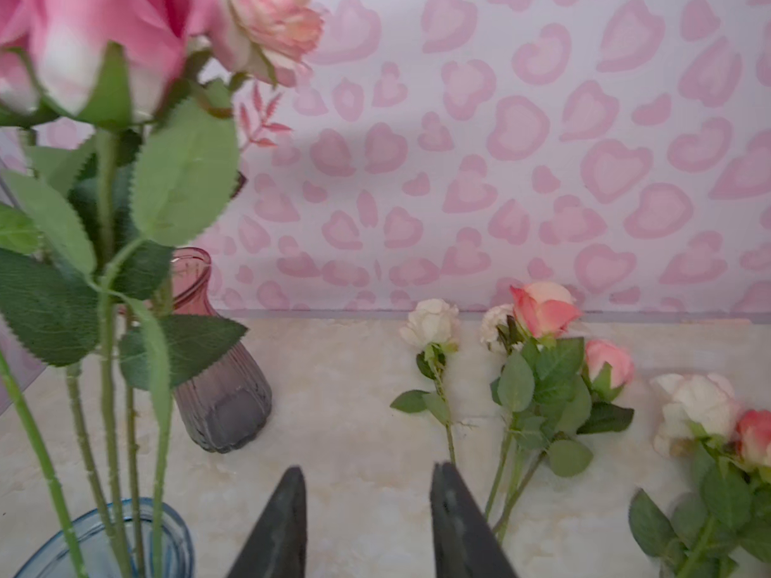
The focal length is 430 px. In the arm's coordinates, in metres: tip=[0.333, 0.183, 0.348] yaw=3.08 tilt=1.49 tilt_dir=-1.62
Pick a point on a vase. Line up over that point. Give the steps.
Vase: pixel (225, 400)
Spot straight below the gripper: below the image
Gap right in the image ≈ -0.204 m
Gap up in the image ≈ 0.264 m
Image right, in the arm's axes = (cos(yaw), sin(yaw)) = (cos(3.08), sin(3.08)) = (-0.998, 0.062)
Image up, in the arm's axes = (-sin(yaw), cos(yaw)) = (-0.062, -0.998)
Move = gap right × image right + gap up × image up = -0.204 × (-0.998, 0.062) + 0.264 × (-0.062, -0.998) = (0.187, -0.276) m
Goal = tip + move = (0.333, 0.183) + (0.187, -0.276) = (0.520, -0.093) m
Length of the move = √(0.187² + (-0.276)²) = 0.333 m
Lined up to begin with (within 0.02 m)? 0.333 ≥ 0.02, so no
